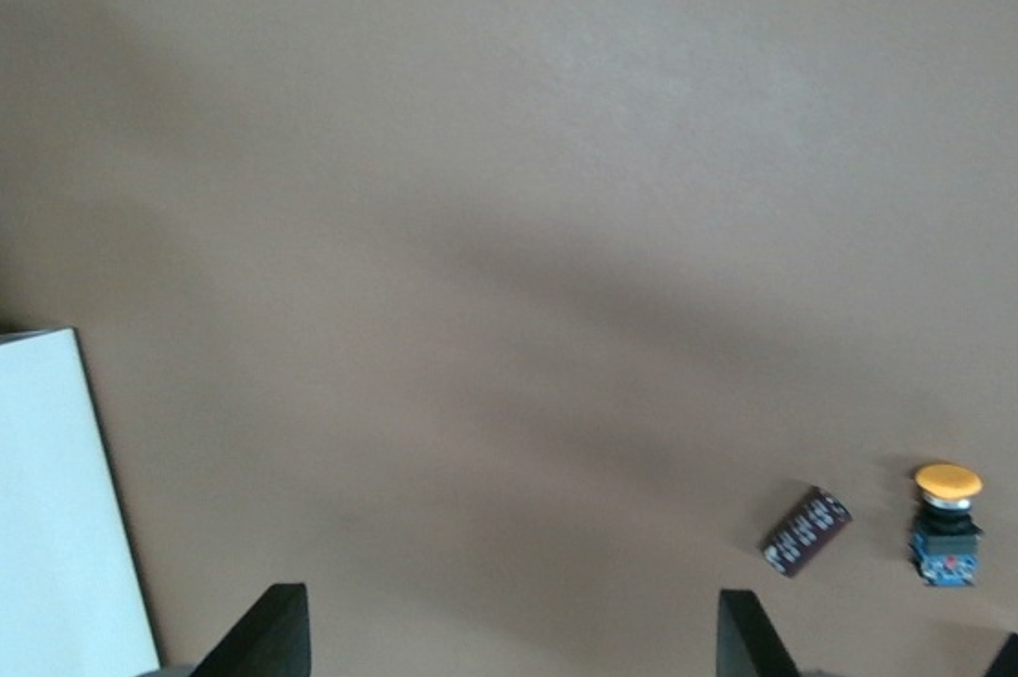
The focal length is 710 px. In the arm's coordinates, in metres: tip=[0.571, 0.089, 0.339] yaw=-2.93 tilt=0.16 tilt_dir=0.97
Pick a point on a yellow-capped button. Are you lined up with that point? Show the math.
Yellow-capped button: at (945, 522)
Going straight down, the gripper lands at: (602, 326)
Offset right in the picture ≈ 0.233 m
Offset up in the picture ≈ -0.127 m
Picture right, in the arm's axes = (cos(yaw), sin(yaw)) = (cos(-2.93), sin(-2.93)) = (-0.978, -0.210)
Picture up, in the arm's axes = (-sin(yaw), cos(yaw)) = (0.210, -0.978)
Move = offset right × picture right + offset up × picture up = 0.233 × (-0.978, -0.210) + (-0.127) × (0.210, -0.978) = (-0.255, 0.075) m
New position = tip + move = (0.571, 0.089) + (-0.255, 0.075) = (0.316, 0.164) m
Length of the move = √((-0.255)² + 0.075²) = 0.266 m
Lined up (within 0.02 m)? 0.266 ≥ 0.02, so no
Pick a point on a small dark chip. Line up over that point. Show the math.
Small dark chip: at (806, 529)
Going straight down, the gripper lands at: (602, 326)
Offset right in the picture ≈ 0.143 m
Offset up in the picture ≈ -0.136 m
Picture right, in the arm's axes = (cos(yaw), sin(yaw)) = (cos(-2.93), sin(-2.93)) = (-0.978, -0.210)
Picture up, in the arm's axes = (-sin(yaw), cos(yaw)) = (0.210, -0.978)
Move = offset right × picture right + offset up × picture up = 0.143 × (-0.978, -0.210) + (-0.136) × (0.210, -0.978) = (-0.168, 0.103) m
New position = tip + move = (0.571, 0.089) + (-0.168, 0.103) = (0.403, 0.192) m
Length of the move = √((-0.168)² + 0.103²) = 0.197 m
Lined up already (within 0.02 m)? 0.197 ≥ 0.02, so no
